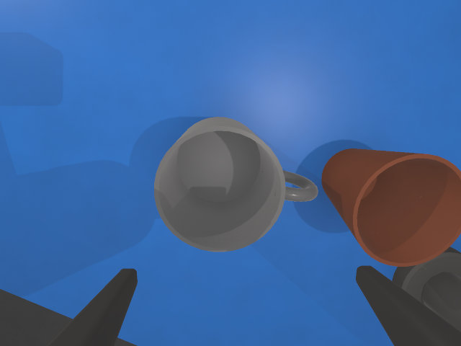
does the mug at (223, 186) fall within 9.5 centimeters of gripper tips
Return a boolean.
false
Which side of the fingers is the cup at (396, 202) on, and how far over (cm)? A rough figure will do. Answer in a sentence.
Taken left-right from the claw, the cup at (396, 202) is located 15 centimeters to the right.
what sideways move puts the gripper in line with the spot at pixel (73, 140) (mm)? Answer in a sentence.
In the left-right direction, the spot at pixel (73, 140) is displaced from the claw by 153 millimeters to the left.
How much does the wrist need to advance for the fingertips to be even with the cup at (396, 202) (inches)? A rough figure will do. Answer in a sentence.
The fingertips would draw even with the cup at (396, 202) after a forward move of 6 inches.
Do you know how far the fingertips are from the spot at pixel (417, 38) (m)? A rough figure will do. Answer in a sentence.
The separation between the fingertips and the spot at pixel (417, 38) measures 0.28 meters.
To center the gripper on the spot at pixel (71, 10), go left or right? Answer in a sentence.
Relative to my fingers, the spot at pixel (71, 10) is on my left.
